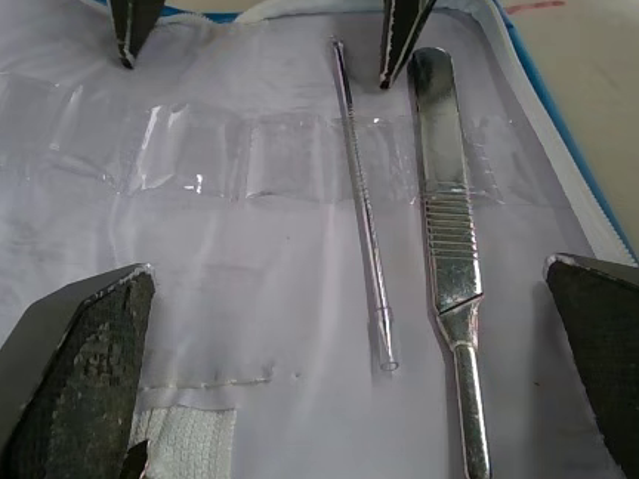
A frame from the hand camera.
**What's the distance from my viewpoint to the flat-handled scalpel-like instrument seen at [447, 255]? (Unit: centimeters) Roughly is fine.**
11 cm.

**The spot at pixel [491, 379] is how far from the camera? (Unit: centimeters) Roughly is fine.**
9 cm.

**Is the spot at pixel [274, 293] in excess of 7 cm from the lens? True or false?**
True.

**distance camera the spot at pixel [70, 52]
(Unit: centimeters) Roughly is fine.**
15 cm.

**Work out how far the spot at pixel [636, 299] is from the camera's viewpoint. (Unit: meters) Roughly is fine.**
0.08 m.

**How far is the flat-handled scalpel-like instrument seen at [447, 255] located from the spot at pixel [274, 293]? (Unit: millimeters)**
32 mm.

